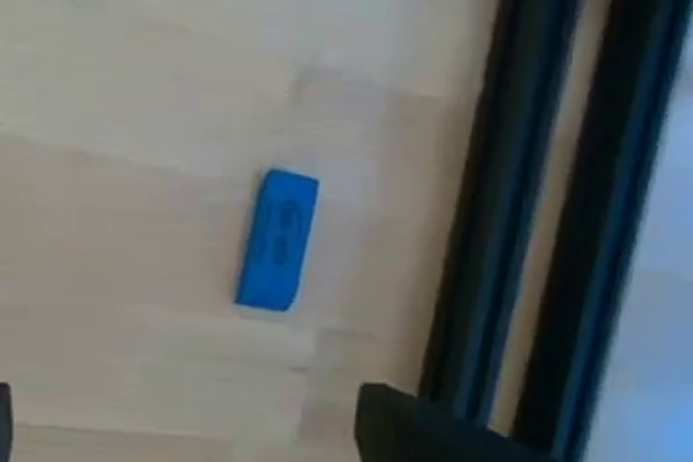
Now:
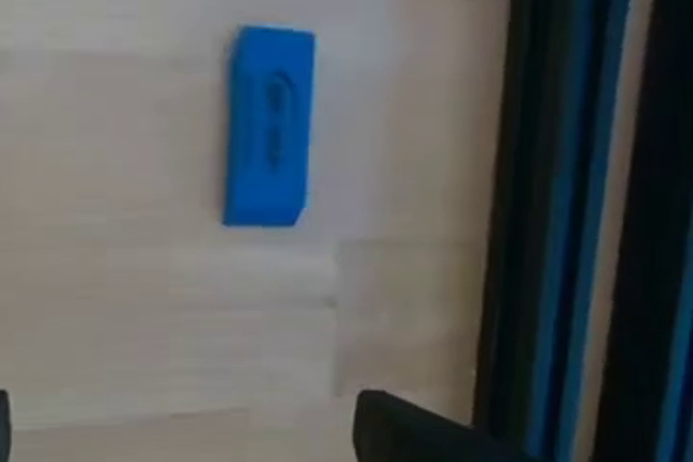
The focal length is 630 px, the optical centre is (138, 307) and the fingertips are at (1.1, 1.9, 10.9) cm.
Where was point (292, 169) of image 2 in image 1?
[290, 271]
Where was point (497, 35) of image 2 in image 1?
[451, 201]
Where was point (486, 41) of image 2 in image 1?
[442, 204]
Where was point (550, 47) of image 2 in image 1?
[485, 217]
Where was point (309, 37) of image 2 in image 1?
[315, 182]
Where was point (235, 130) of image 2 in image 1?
[253, 237]
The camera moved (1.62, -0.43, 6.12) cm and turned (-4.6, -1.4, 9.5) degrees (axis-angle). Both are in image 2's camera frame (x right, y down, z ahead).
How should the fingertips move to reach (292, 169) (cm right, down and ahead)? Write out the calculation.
Match in image 1: (290, 271)
Lens distortion: small
With the camera's turn undone = (290, 271) rotated by (4.6, 1.4, -9.5) degrees = (295, 193)
Shift in y = 193 - 169 = 24 px
Pixels from centre = 193 - 307 = -114 px
Depth = (focal length × move down - pixels from centre × move ahead) / shift = (630 × (-0.43) - (-114) × 6.12) / 24 = (-270.9 - (-697.68)) / 24 = 426.78 / 24 = 17.8 cm
Right of the camera = (x - centre x) × depth / focal length = (292 - 138) × 17.8 / 630 = 4.4 cm
Down from the camera = (y - centre y) × depth / focal length = (169 - 307) × 17.8 / 630 = -3.9 cm
From the fingertips = (right, down, depth) - fingertips = (4.4, -3.9, 17.8) - (1.1, 1.9, 10.9) = (3.3, -5.8, 6.9) cm
Is that point where the fingertips would close? no
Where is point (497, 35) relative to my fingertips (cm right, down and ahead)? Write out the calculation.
Match in image 1: (451, 201)
Lens distortion: small
With the camera's turn undone = (451, 201) rotated by (4.6, 1.4, -9.5) degrees = (450, 93)
Shift in y = 93 - 35 = 58 px
Pixels from centre = 93 - 307 = -214 px
Depth = (focal length × move down - pixels from centre × move ahead) / shift = (630 × (-0.43) - (-214) × 6.12) / 58 = (-270.9 - (-1309.68)) / 58 = 1038.78 / 58 = 17.9 cm
Right of the camera ≈ 10.4 cm
Down from the camera ≈ -7.8 cm
From the fingertips = (right, down, depth) - fingertips = (10.4, -7.8, 17.9) - (1.1, 1.9, 10.9) = (9.3, -9.7, 7.0) cm
Is that point where the fingertips would close? no
